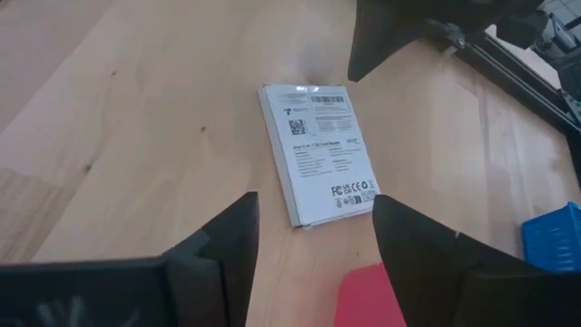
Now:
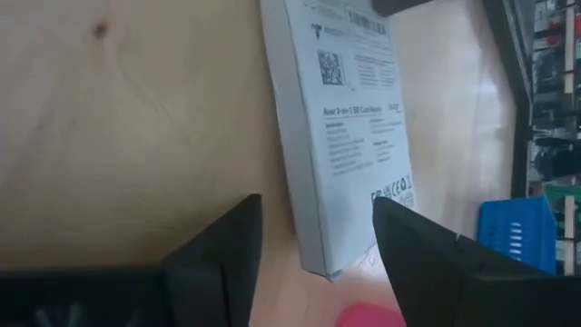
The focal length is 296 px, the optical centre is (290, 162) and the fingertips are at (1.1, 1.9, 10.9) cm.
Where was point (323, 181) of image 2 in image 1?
[294, 180]
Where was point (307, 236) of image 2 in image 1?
[290, 208]
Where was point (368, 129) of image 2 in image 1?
[327, 154]
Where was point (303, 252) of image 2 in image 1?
[290, 216]
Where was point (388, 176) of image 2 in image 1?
[348, 179]
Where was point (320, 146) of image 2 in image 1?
[291, 163]
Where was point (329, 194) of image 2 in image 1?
[298, 186]
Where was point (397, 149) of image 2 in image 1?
[356, 164]
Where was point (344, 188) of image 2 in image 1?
[309, 183]
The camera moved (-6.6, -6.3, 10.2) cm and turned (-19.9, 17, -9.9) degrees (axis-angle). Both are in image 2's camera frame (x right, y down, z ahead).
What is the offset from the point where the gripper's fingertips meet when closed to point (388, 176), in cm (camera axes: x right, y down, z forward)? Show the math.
Same point in image 1: (348, 179)
Lens distortion: small
With the camera's turn undone = (348, 179) rotated by (19.9, -17, 9.9) degrees = (265, 76)
Shift in x = 265 − 388 = -123 px
Pixels from centre = 265 − 290 = -25 px
Depth = (focal length × move right − pixels from centre × move ahead) / shift = (296 × (-6.6) − (-25) × 10.2) / (-123) = (-1953.6 − (-255)) / (-123) = -1698.6 / (-123) = 13.8 cm
Right of the camera = (x − centre x) × depth / focal length = (388 − 290) × 13.8 / 296 = 4.6 cm
Down from the camera = (y − centre y) × depth / focal length = (176 − 162) × 13.8 / 296 = 0.7 cm
Offset = (right, down, depth) − fingertips = (4.6, 0.7, 13.8) − (1.1, 1.9, 10.9) = (3.5, -1.2, 2.9) cm
Between the fingers? no
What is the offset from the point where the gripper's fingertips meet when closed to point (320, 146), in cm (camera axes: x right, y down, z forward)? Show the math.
Same point in image 1: (291, 163)
Lens distortion: small
With the camera's turn undone = (291, 163) rotated by (19.9, -17, 9.9) degrees = (207, 45)
Shift in x = 207 − 320 = -113 px
Pixels from centre = 207 − 290 = -83 px
Depth = (focal length × move right − pixels from centre × move ahead) / shift = (296 × (-6.6) − (-83) × 10.2) / (-113) = (-1953.6 − (-846.6)) / (-113) = -1107 / (-113) = 9.8 cm
Right of the camera = (x − centre x) × depth / focal length = (320 − 290) × 9.8 / 296 = 1.0 cm
Down from the camera = (y − centre y) × depth / focal length = (146 − 162) × 9.8 / 296 = -0.5 cm
Offset = (right, down, depth) − fingertips = (1.0, -0.5, 9.8) − (1.1, 1.9, 10.9) = (-0.1, -2.4, -1.1) cm
Between the fingers? no
